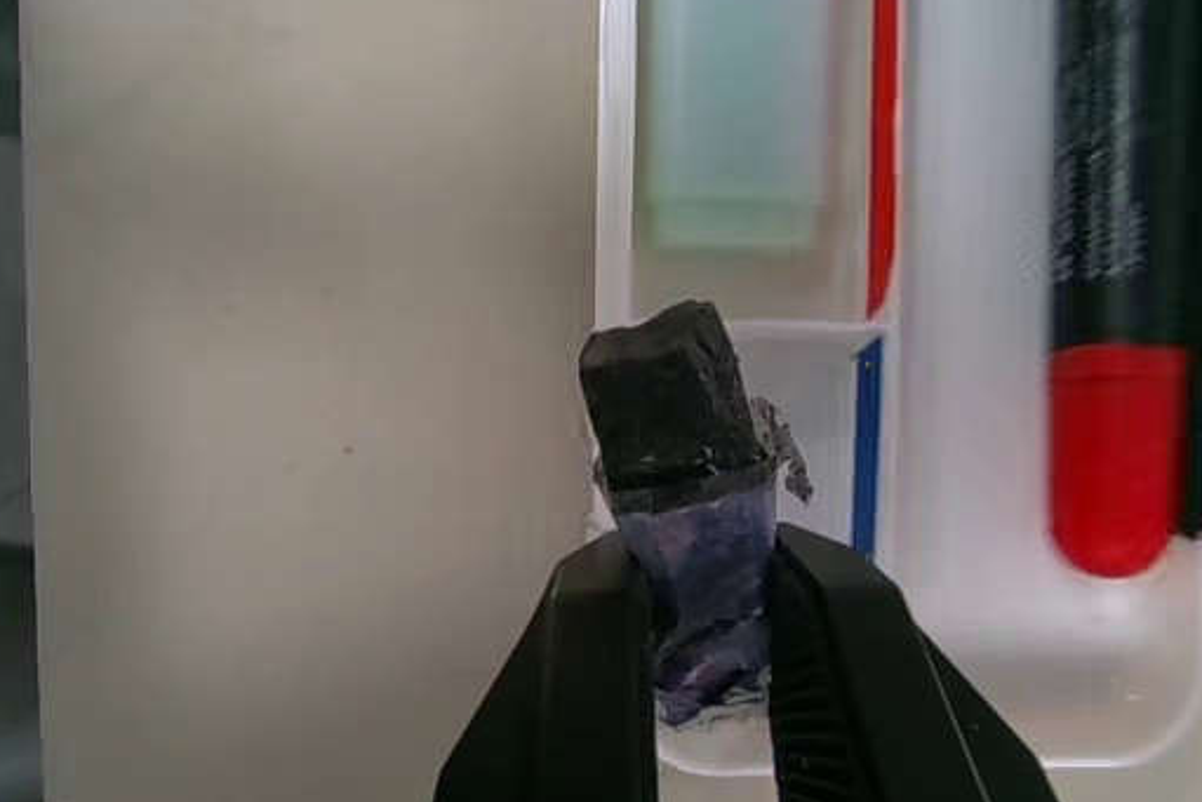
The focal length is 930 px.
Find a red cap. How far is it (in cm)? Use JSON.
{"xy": [1118, 393], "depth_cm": 13.7}
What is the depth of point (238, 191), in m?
0.14
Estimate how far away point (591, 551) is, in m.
0.09
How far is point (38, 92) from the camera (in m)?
0.14
